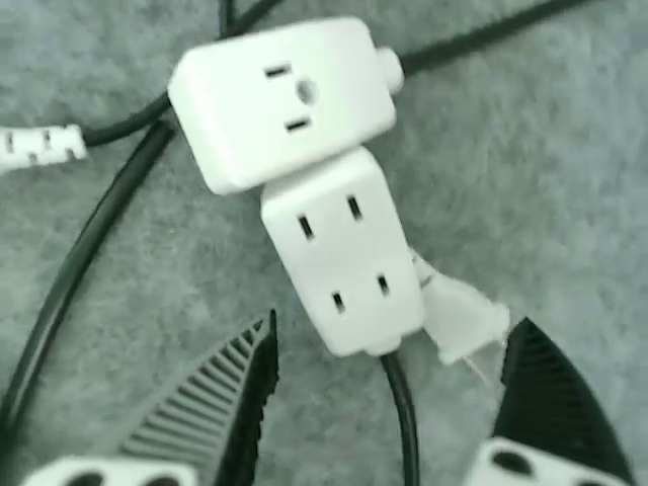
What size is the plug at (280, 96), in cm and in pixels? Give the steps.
Actual span ≈ 5.9 cm
Edges: (184, 132), (395, 54)
Span in the image = sqrt((395 - 184)^2 + (132 - 54)^2) = 225 px
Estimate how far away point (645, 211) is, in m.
0.168
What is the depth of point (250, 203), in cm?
12.7
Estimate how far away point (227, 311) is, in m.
0.129
